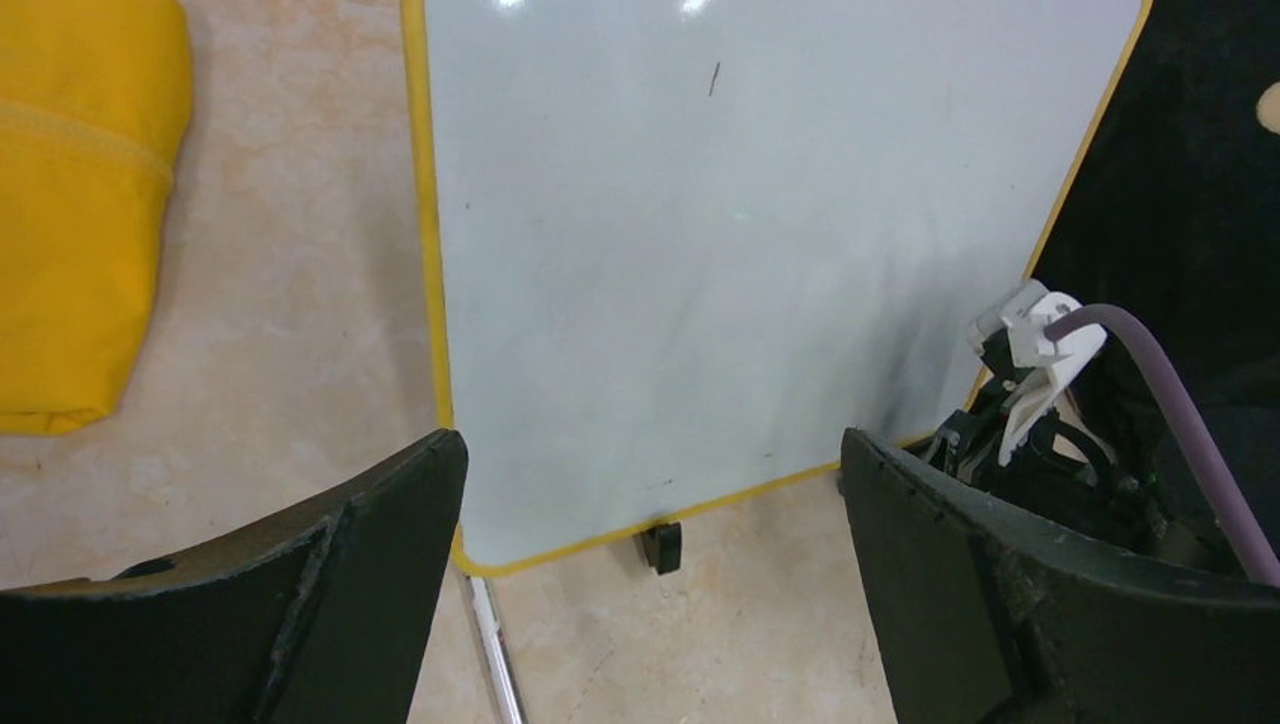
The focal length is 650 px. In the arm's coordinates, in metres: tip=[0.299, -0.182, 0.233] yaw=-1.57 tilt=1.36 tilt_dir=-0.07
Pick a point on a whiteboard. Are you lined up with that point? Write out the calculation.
Whiteboard: at (749, 180)
Where the gripper would land if it went straight down: (518, 574)
Offset right in the picture ≈ 0.052 m
Offset up in the picture ≈ 0.129 m
Picture right, in the arm's axes = (cos(yaw), sin(yaw)) = (cos(-1.57), sin(-1.57)) = (0.001, -1.000)
Picture up, in the arm's axes = (-sin(yaw), cos(yaw)) = (1.000, 0.001)
Move = offset right × picture right + offset up × picture up = 0.052 × (0.001, -1.000) + 0.129 × (1.000, 0.001) = (0.129, -0.052) m
Goal = tip + move = (0.299, -0.182) + (0.129, -0.052) = (0.428, -0.234) m
Distance to move = √(0.129² + (-0.052)²) = 0.139 m
Lined up (within 0.02 m)? 0.139 ≥ 0.02, so no
